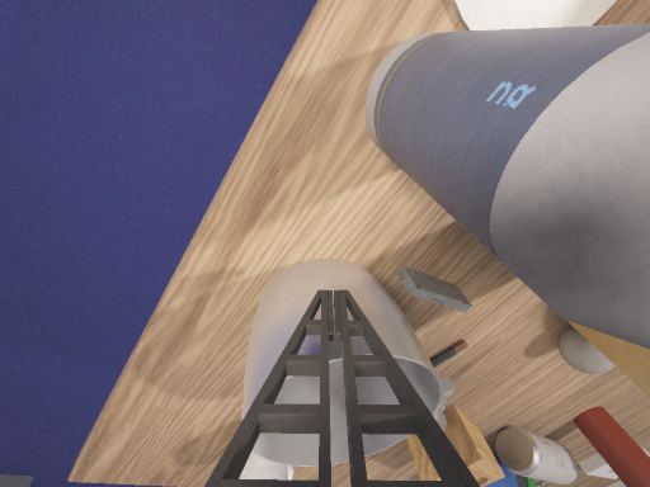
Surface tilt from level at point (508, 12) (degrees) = 0
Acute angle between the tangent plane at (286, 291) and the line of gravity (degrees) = 8
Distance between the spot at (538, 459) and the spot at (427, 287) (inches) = 13.4
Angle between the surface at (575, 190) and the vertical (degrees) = 2
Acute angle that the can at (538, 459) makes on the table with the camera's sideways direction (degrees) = 40
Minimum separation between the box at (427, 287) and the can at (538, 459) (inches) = 11.6
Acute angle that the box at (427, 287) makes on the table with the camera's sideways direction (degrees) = 28
